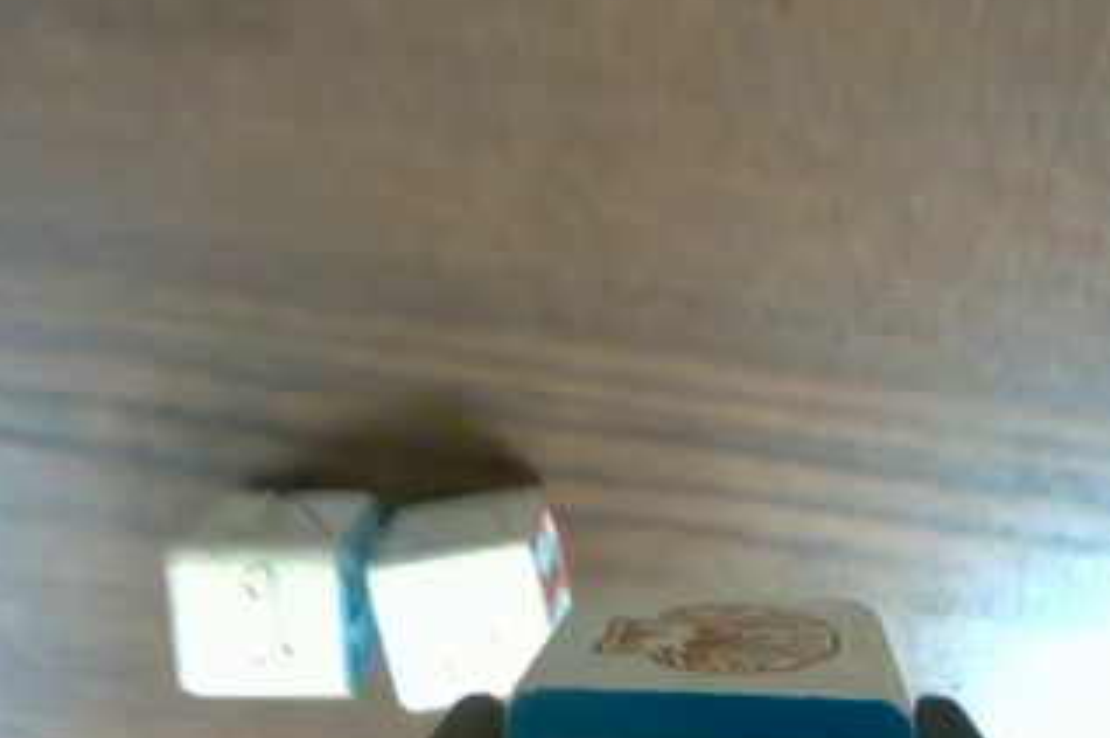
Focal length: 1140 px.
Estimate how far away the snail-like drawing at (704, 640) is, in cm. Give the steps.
True size ~ 1.9 cm
Edge pixels: (604, 640), (838, 640)
Size in pixels = 838 - 604 = 234 px
Depth = focal length * true size / size in pixels = 1140 * 1.9 / 234 = 9.3 cm
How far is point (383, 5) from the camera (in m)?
0.21
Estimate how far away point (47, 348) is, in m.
0.22
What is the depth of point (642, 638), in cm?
9.3
